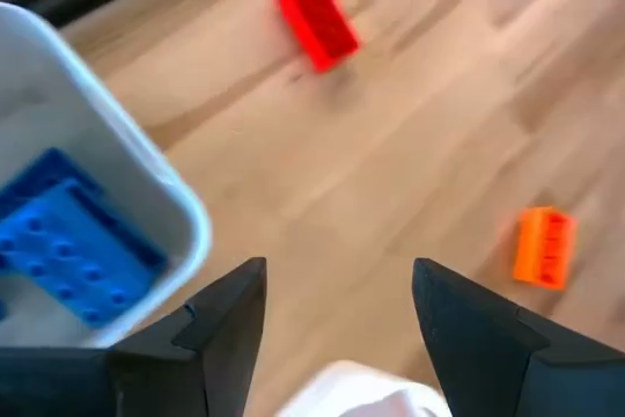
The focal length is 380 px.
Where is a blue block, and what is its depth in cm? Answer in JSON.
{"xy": [52, 241], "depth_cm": 17.2}
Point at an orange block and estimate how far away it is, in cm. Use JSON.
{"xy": [546, 225], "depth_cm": 31.9}
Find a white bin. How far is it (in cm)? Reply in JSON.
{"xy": [24, 102], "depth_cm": 21.3}
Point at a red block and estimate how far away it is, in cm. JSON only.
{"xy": [321, 27], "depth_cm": 26.5}
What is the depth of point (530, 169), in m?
0.345
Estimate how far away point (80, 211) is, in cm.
18.1
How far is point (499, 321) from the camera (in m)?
0.070
